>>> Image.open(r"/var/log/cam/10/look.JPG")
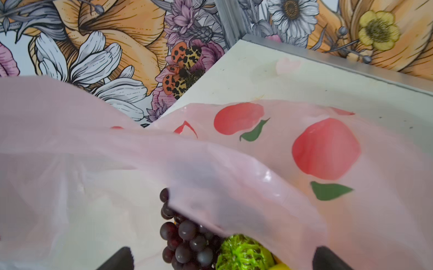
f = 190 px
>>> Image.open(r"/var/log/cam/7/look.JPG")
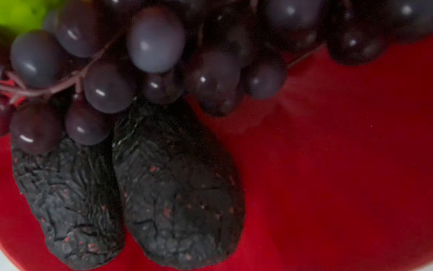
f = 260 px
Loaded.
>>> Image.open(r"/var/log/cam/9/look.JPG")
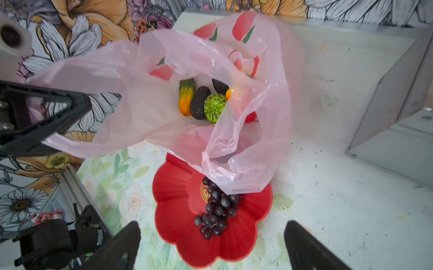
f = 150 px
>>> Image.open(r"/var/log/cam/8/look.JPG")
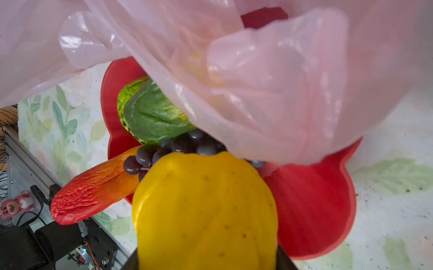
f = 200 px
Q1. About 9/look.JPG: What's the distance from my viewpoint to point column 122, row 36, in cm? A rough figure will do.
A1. Roughly 54 centimeters

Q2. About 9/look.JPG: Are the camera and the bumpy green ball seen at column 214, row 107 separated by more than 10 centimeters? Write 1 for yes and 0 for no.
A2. 1

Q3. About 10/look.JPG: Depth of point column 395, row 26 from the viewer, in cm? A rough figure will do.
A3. Roughly 27 centimeters

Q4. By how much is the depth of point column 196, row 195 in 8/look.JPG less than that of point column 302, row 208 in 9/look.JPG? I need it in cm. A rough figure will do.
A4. 21 centimeters

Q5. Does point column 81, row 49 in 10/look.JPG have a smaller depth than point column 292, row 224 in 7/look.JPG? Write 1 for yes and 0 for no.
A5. 0

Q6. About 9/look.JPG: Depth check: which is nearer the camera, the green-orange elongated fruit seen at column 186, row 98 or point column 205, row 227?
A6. Point column 205, row 227

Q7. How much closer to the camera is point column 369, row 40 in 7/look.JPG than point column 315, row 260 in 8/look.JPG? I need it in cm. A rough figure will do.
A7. 12 centimeters

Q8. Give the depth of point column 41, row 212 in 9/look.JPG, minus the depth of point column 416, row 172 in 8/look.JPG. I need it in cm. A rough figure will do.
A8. 39 centimeters

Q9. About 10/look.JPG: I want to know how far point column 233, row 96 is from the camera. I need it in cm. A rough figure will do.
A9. Roughly 42 centimeters

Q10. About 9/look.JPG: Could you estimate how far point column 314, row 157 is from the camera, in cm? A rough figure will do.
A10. Roughly 30 centimeters

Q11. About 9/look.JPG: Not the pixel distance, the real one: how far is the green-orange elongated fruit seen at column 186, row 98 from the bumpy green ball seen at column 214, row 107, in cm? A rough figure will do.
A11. Roughly 10 centimeters

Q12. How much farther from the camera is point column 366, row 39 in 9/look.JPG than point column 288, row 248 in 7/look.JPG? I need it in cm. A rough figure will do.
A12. 21 centimeters

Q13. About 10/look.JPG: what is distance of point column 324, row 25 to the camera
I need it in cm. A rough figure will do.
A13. Roughly 36 centimeters

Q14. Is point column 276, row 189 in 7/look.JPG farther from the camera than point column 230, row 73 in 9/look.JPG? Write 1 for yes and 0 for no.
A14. 0

